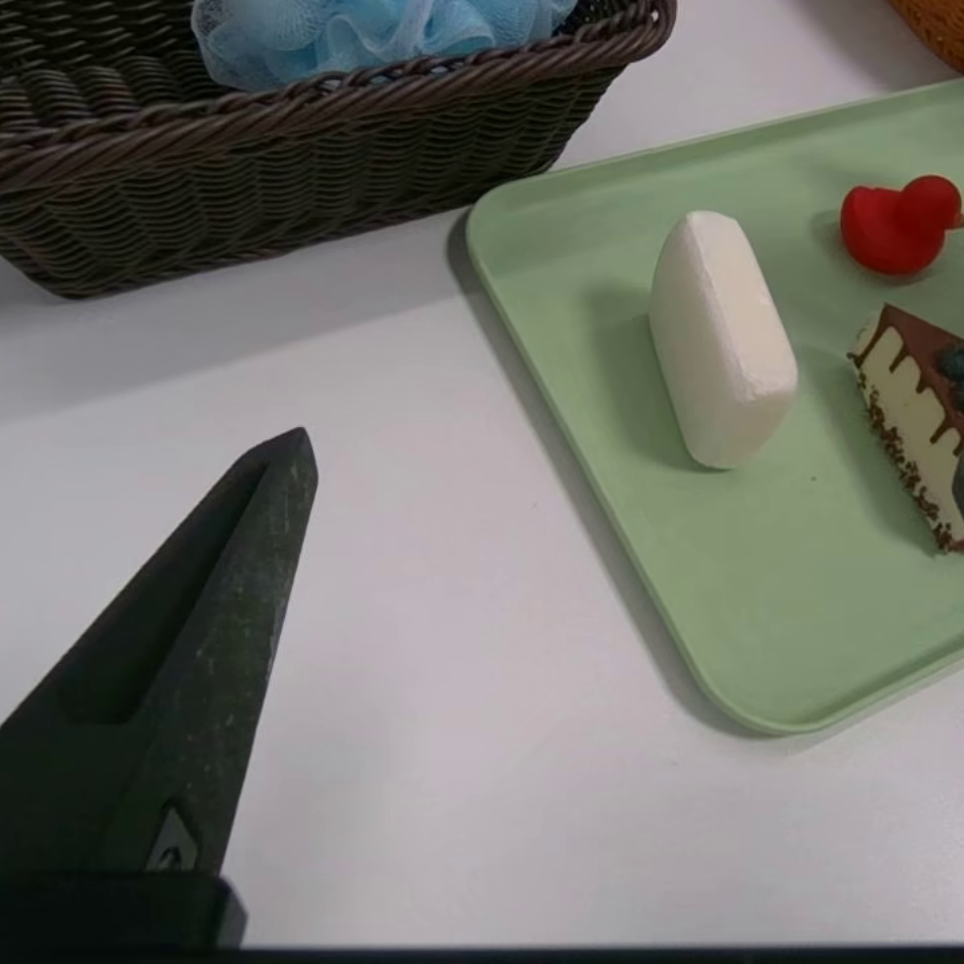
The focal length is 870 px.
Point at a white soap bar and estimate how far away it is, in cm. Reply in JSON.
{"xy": [723, 350], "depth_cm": 30.1}
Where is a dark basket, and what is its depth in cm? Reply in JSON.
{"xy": [15, 111], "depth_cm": 37.7}
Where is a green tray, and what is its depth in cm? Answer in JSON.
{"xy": [818, 611], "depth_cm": 31.9}
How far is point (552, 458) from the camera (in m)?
0.340
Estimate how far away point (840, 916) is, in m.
0.270
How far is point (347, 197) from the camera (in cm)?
35.5
